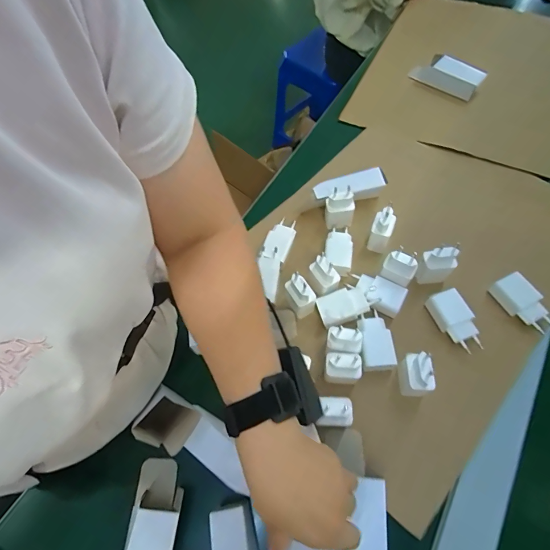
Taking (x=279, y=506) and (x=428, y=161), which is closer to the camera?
(x=279, y=506)

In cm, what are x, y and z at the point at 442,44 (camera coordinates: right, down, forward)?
(44.3, -61.0, 90.1)

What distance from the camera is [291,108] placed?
1.337m

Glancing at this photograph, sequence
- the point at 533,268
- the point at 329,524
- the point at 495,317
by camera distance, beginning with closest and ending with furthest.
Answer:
the point at 329,524 < the point at 495,317 < the point at 533,268

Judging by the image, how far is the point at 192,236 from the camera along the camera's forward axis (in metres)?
0.278

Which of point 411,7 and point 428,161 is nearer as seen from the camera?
point 428,161

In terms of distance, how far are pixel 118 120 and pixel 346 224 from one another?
38.8 centimetres

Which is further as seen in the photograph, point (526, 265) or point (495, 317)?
point (526, 265)

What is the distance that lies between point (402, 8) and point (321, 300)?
0.848 meters

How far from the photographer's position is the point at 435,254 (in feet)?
1.405

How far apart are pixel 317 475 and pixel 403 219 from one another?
0.434 metres

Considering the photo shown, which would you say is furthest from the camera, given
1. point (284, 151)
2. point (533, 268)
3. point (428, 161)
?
point (284, 151)

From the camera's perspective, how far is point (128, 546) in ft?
1.128

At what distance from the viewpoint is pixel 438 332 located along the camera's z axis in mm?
445

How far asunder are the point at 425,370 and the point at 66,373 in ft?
1.066

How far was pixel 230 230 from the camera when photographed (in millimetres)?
287

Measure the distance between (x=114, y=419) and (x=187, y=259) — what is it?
17.8 centimetres

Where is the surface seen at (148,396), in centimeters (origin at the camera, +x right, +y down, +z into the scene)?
(-13.4, 12.9, 36.3)

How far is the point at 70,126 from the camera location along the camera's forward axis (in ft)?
0.493

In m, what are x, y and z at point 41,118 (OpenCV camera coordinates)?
(-0.096, -0.064, 0.141)

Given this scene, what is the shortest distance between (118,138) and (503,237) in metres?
0.524

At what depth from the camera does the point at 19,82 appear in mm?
132

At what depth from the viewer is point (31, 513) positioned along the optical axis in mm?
383
